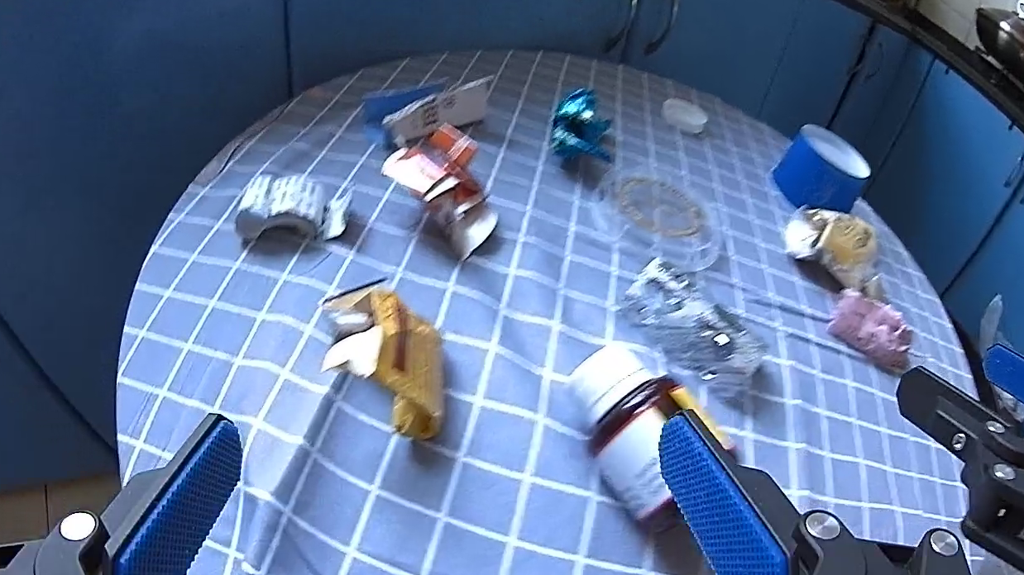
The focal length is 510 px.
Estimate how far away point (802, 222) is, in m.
0.293
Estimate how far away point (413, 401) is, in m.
0.172
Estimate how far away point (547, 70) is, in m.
0.432
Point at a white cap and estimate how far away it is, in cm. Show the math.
Location: (609, 371)
Endpoints: (577, 402), (634, 356)
Apparent size = sqrt((634 - 577)^2 + (402 - 356)^2) = 73 px
Real size: about 2.8 cm
Distance = focal length * real size / apparent size = 510 * 2.8 / 73 = 19.6 cm
